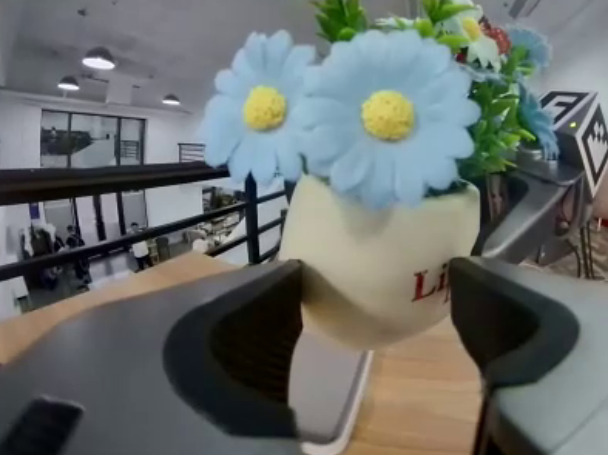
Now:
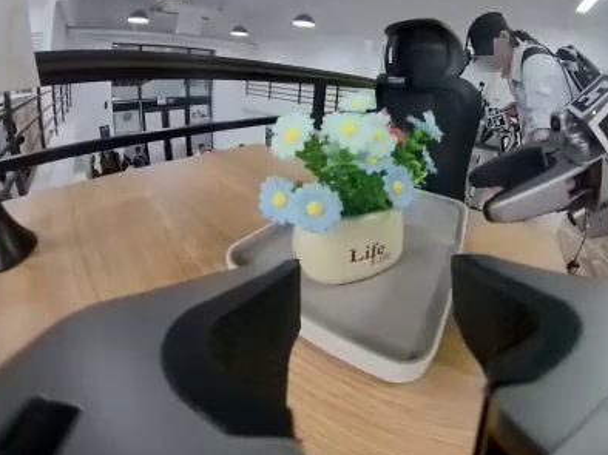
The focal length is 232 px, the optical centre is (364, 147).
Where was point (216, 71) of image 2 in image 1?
[146, 180]
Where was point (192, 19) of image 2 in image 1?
[123, 87]
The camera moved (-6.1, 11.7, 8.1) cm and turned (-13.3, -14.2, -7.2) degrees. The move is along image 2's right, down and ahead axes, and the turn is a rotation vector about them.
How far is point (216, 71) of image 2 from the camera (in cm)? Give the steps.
Match in image 1: (146, 180)
Lens distortion: too large to triangulate
Depth by eye ≈ 65.5 cm
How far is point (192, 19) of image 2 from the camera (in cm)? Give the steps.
Match in image 1: (123, 87)
Lens distortion: too large to triangulate
Depth by eye ≈ 433.0 cm
